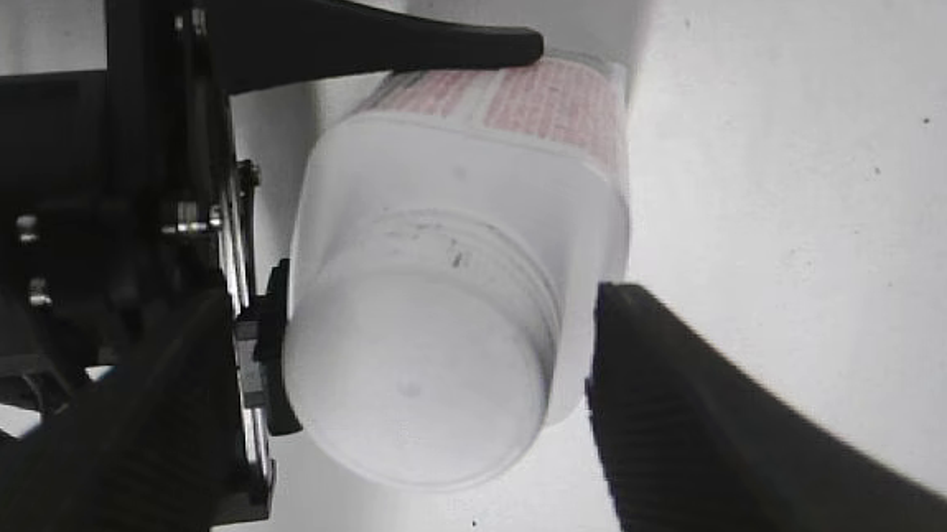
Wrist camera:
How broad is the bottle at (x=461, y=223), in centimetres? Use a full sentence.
The bottle at (x=461, y=223) is approximately 5.1 centimetres in width.
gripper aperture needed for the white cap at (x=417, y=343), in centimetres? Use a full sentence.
A gripper closing on the white cap at (x=417, y=343) needs an opening of about 3.6 centimetres.
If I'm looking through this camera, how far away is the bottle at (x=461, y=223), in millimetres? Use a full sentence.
The distance from the camera to the bottle at (x=461, y=223) is 116 millimetres.
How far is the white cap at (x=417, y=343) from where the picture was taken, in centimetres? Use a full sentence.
Measured from the camera, the white cap at (x=417, y=343) is 10.5 centimetres away.
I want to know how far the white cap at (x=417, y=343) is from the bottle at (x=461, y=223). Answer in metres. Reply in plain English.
Straight-line distance, the white cap at (x=417, y=343) to the bottle at (x=461, y=223): 0.020 metres.
